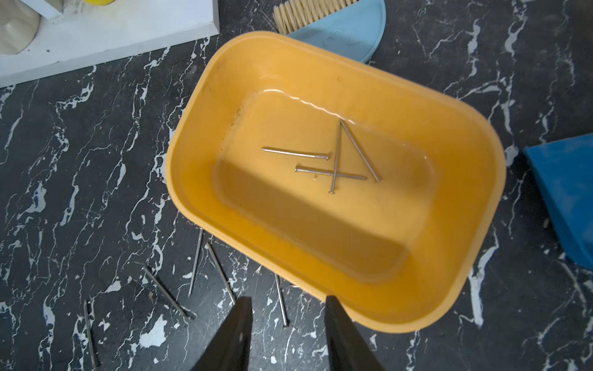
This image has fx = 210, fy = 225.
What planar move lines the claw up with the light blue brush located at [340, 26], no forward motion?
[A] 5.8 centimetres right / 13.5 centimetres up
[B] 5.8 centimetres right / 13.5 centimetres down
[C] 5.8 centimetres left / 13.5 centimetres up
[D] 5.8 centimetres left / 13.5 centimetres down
[A]

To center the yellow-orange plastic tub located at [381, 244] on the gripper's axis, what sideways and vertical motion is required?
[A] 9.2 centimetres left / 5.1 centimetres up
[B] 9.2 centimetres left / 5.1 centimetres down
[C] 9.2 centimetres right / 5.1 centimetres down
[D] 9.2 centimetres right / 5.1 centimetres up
[C]

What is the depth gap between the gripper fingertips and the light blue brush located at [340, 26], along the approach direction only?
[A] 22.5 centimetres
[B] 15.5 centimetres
[A]

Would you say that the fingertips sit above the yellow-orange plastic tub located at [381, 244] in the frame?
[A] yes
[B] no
[B]

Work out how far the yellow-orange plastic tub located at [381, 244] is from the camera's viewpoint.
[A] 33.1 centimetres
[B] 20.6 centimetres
[B]

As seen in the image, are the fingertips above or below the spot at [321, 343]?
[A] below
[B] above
[B]

